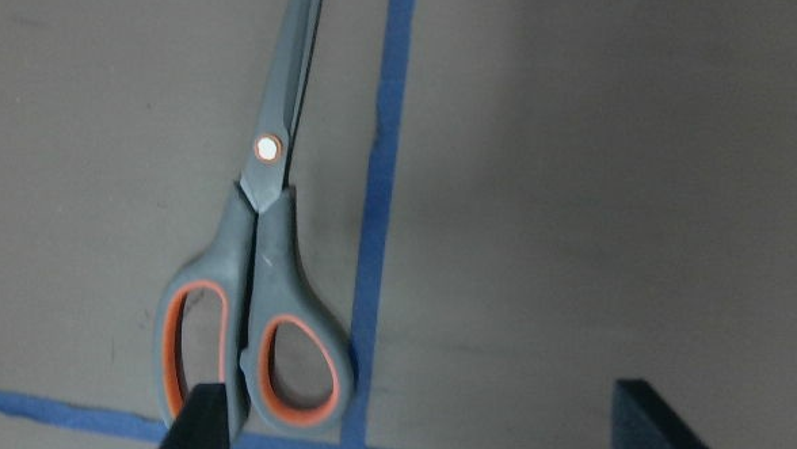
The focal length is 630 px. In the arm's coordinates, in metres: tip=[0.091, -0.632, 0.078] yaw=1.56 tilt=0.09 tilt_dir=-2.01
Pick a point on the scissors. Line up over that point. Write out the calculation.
Scissors: pixel (250, 263)
Spot straight below the gripper: (417, 303)
Offset right in the picture ≈ -0.065 m
Offset up in the picture ≈ 0.016 m
Picture right, in the arm's axes = (cos(yaw), sin(yaw)) = (cos(1.56), sin(1.56)) = (0.011, 1.000)
Picture up, in the arm's axes = (-sin(yaw), cos(yaw)) = (-1.000, 0.011)
Move = offset right × picture right + offset up × picture up = -0.065 × (0.011, 1.000) + 0.016 × (-1.000, 0.011) = (-0.017, -0.065) m
Target = tip + move = (0.091, -0.632) + (-0.017, -0.065) = (0.074, -0.697) m
Distance to move = √((-0.017)² + (-0.065)²) = 0.067 m
Lined up already (within 0.02 m)? 0.067 ≥ 0.02, so no
